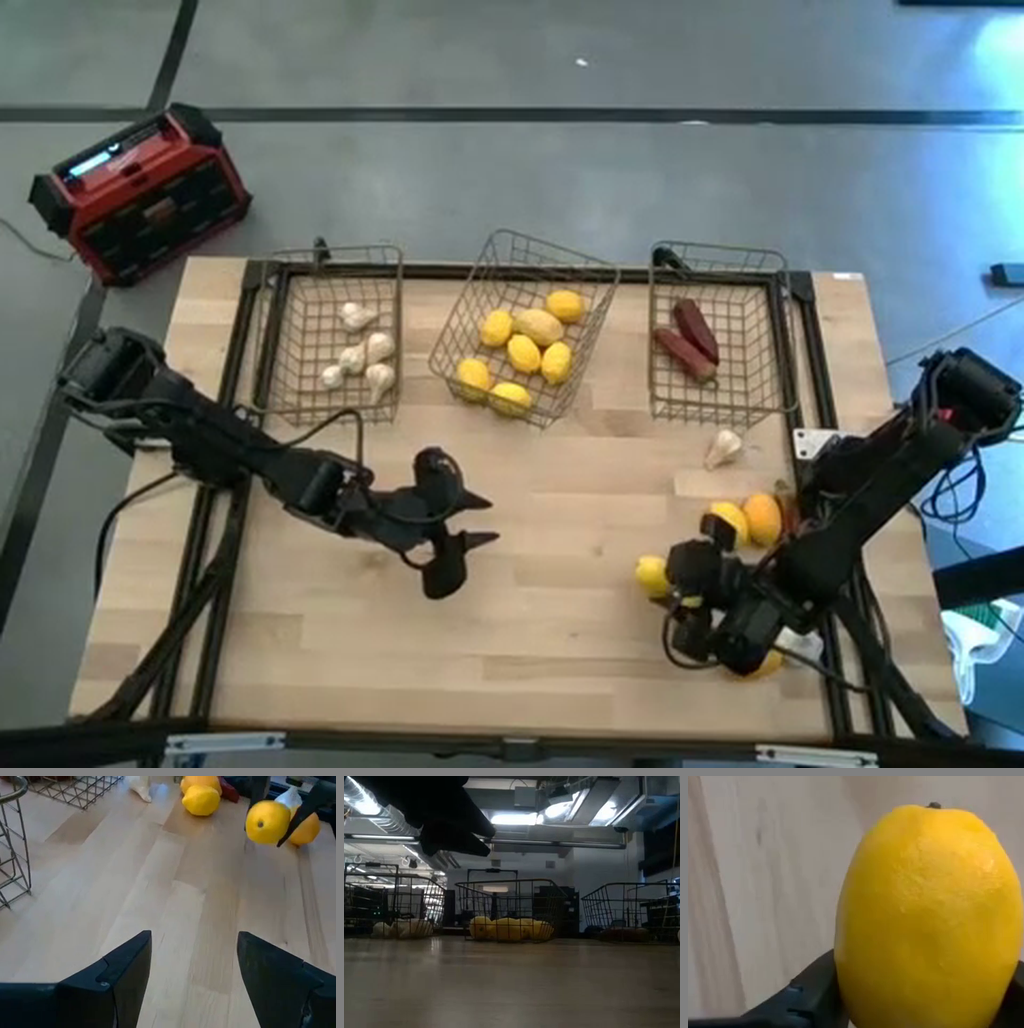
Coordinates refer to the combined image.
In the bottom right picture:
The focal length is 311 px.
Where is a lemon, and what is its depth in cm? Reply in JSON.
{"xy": [928, 930], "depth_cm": 7.0}
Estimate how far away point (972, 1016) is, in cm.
7.4
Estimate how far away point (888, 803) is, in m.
0.188
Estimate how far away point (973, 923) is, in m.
0.072
